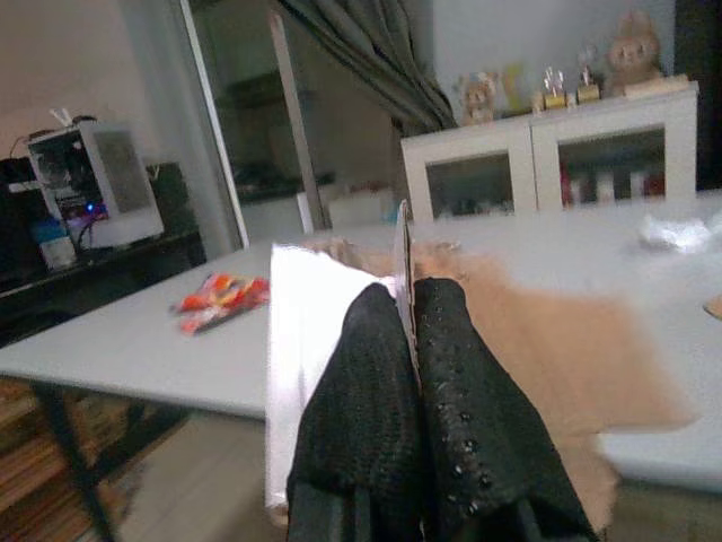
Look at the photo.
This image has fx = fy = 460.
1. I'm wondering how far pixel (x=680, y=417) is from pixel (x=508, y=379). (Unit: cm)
They're about 28.2 cm apart.
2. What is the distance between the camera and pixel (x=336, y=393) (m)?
Roughly 0.064 m.
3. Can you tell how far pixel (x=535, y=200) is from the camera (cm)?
Looks like 125.2 cm.
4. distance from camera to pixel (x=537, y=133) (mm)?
1203 mm, roughly.
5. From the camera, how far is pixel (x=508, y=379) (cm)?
The camera is 6.8 cm from pixel (x=508, y=379).
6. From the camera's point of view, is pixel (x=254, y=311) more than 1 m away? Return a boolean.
false
